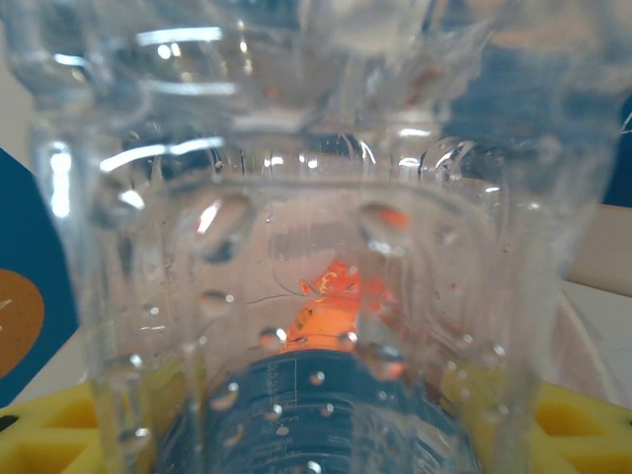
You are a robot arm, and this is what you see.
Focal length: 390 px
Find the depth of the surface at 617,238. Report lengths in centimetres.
~36.5 centimetres

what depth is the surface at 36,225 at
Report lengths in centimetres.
~49.6 centimetres

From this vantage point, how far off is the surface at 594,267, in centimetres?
~41.1 centimetres

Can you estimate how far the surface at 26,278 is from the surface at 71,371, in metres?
~0.161 metres

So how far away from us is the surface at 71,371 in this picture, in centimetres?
~56.9 centimetres

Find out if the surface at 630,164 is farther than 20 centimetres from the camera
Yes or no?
yes

